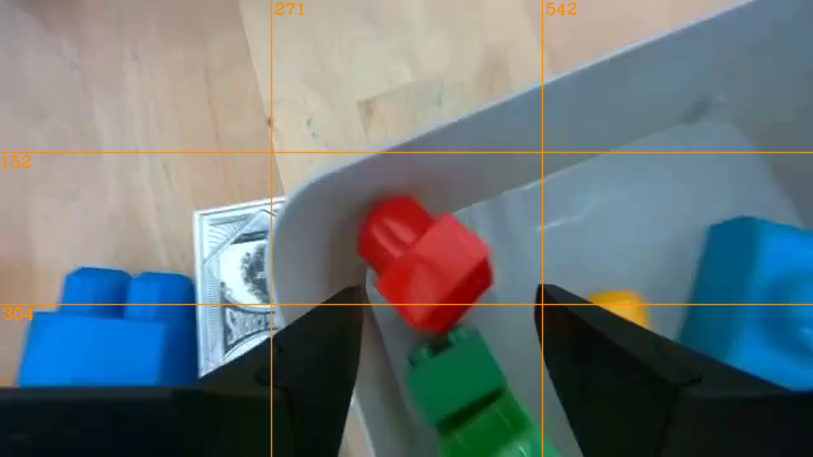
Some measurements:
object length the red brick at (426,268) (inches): 1.7
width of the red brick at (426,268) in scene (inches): 1.2
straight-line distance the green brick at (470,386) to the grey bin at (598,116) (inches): 4.0
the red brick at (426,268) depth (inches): 4.6
